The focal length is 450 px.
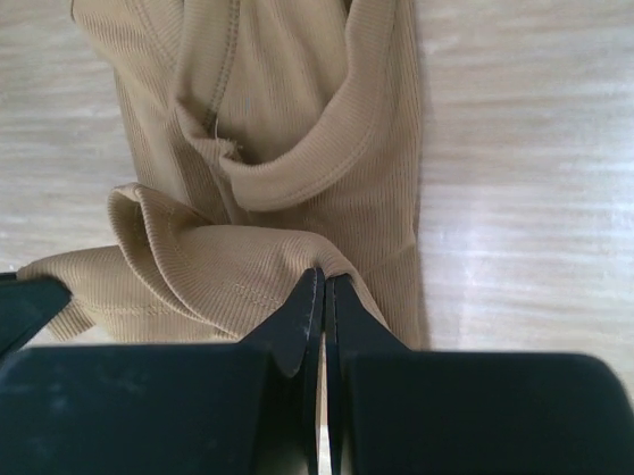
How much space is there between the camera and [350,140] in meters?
0.175

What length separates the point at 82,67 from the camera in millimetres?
231

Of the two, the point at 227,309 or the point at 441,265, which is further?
the point at 441,265

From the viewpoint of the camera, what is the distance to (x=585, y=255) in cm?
17.8

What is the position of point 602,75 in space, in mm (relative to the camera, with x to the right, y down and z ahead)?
(101, -57, 150)

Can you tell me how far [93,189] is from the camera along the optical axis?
266 millimetres

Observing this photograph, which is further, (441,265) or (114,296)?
(441,265)

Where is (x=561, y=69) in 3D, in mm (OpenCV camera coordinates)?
(88, -60, 154)

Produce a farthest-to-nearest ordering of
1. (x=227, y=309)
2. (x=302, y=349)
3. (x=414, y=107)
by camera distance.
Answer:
1. (x=414, y=107)
2. (x=227, y=309)
3. (x=302, y=349)

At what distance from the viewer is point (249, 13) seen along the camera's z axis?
0.186 m

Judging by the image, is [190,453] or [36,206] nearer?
[190,453]

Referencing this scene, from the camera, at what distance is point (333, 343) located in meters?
0.084

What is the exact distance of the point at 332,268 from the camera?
0.463ft

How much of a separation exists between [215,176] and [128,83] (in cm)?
6.2

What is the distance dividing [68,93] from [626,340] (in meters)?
0.300

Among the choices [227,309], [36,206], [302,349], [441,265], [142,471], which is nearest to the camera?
[142,471]

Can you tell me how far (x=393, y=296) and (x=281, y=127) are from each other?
0.311 ft

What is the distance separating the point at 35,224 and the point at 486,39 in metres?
0.293

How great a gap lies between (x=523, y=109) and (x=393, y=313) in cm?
10.8

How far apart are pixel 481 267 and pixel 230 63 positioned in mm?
145

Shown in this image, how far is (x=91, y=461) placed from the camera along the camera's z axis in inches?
1.20

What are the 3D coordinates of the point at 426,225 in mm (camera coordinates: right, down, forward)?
(49, -5, 198)

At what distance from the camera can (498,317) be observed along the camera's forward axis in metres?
0.205
